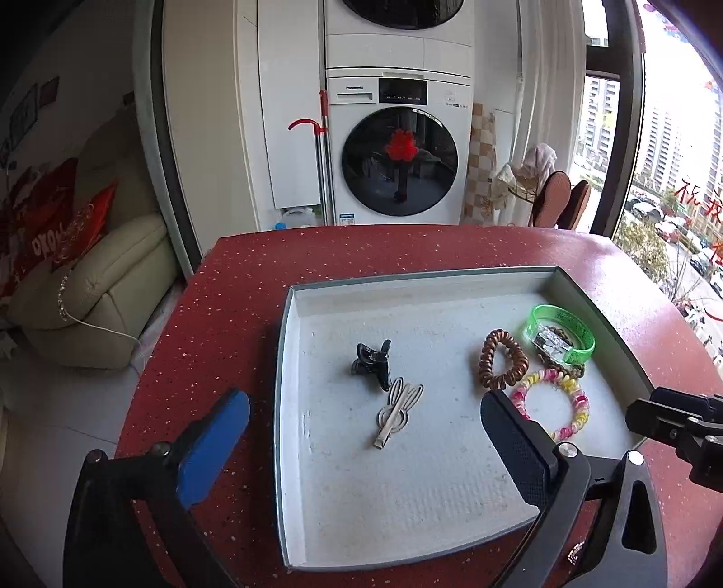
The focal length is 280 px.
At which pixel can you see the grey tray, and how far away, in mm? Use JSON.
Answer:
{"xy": [406, 519], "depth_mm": 127}

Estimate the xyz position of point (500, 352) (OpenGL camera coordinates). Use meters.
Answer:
(0.117, -0.036, -0.217)

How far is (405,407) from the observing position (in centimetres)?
18.5

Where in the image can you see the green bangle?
[561, 334]

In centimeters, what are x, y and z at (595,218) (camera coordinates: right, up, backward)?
(95.6, 37.7, -81.5)

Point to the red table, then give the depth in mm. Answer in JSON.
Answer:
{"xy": [217, 316], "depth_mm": 267}

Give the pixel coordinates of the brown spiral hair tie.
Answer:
[502,359]

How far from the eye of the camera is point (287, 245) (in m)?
0.370

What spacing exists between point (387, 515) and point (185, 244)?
1.100m

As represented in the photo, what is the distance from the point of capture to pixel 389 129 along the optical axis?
37.23 inches

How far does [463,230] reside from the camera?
39.9 centimetres

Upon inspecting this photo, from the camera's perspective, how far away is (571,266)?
1.088 ft

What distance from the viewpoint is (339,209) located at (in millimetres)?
1188

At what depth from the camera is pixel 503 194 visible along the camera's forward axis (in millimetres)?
936

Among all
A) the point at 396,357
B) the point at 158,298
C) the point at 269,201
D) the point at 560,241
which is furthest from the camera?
the point at 269,201

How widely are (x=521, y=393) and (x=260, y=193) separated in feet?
3.336

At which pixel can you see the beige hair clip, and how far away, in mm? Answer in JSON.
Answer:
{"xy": [398, 412], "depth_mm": 182}

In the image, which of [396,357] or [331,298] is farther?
[331,298]

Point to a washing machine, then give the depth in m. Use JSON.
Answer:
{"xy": [398, 158], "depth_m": 1.025}

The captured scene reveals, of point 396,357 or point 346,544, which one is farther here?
point 396,357

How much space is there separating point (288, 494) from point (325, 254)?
0.919 feet

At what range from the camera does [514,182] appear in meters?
0.870

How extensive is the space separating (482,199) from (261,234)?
1.186 m
